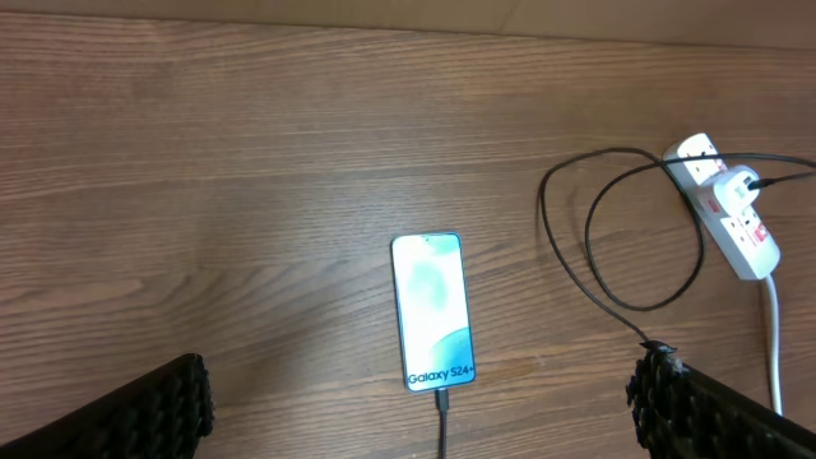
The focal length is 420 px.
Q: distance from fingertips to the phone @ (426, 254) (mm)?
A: 342 mm.
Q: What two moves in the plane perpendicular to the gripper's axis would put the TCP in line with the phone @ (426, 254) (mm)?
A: Right by 18 mm, then down by 143 mm.
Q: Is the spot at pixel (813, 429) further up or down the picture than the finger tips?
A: Down.
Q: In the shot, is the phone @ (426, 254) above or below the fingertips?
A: Above.
